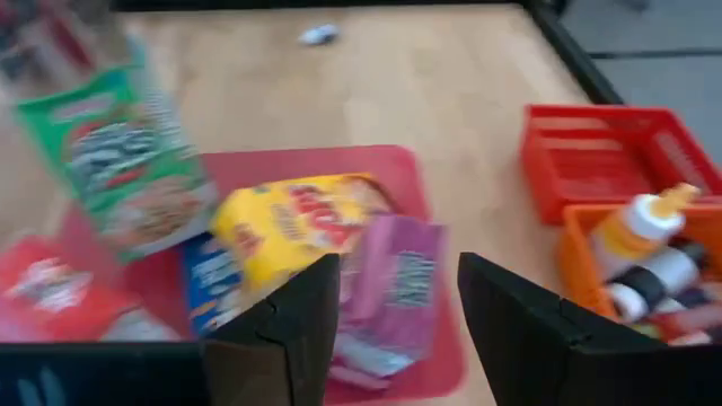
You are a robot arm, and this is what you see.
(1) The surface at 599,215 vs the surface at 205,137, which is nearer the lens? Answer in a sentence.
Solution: The surface at 599,215 is closer.
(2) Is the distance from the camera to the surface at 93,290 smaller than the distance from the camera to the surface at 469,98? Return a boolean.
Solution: True
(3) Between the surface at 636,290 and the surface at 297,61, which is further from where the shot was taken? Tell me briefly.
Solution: The surface at 297,61, I'd say.
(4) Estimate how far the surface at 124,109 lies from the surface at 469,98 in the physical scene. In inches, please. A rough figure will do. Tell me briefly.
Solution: About 14 in.
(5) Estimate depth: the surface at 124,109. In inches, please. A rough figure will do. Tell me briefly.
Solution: About 9 in.
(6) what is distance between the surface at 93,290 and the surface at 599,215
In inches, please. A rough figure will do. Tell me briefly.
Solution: Best guess: 13 in.
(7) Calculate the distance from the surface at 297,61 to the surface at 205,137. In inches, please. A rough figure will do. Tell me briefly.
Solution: Just about 6 in.
